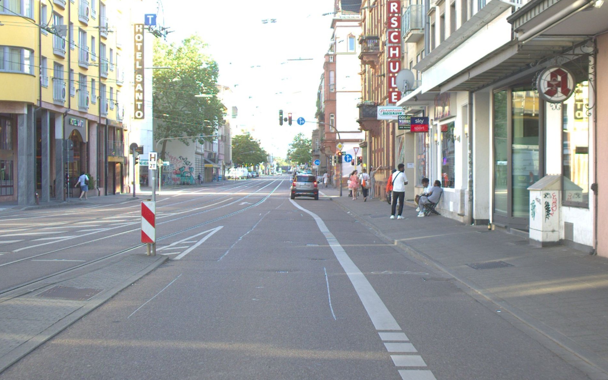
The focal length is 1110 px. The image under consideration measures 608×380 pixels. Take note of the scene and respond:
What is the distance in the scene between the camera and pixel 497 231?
1040 inches

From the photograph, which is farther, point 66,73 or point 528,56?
point 66,73

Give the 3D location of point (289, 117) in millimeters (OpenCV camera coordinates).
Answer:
(-1025, -5110, 78097)

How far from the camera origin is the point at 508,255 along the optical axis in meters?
19.5

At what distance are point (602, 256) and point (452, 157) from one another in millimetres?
19633

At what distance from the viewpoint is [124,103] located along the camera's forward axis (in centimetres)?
7927

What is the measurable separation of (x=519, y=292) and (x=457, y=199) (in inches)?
831

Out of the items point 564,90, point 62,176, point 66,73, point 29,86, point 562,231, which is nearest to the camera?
point 564,90

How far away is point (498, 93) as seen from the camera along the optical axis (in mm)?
30183

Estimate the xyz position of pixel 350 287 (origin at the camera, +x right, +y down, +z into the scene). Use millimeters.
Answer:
(635, 1304, 14971)

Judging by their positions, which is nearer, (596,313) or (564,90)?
(596,313)

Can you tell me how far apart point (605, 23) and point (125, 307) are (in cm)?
850

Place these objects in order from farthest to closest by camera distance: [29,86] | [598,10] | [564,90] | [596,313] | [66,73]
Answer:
[66,73]
[29,86]
[564,90]
[598,10]
[596,313]

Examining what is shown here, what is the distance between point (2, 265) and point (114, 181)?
5834 cm

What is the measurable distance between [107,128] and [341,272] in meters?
58.0

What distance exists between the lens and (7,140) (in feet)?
195

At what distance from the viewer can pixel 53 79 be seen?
5710 centimetres

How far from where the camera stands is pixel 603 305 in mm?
12337

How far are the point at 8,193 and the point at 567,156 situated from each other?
44063mm

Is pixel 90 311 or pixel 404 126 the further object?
pixel 404 126

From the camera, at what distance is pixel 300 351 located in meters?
9.41

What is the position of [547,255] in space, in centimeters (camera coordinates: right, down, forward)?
(412, 110, 1874)

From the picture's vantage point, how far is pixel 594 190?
20370mm
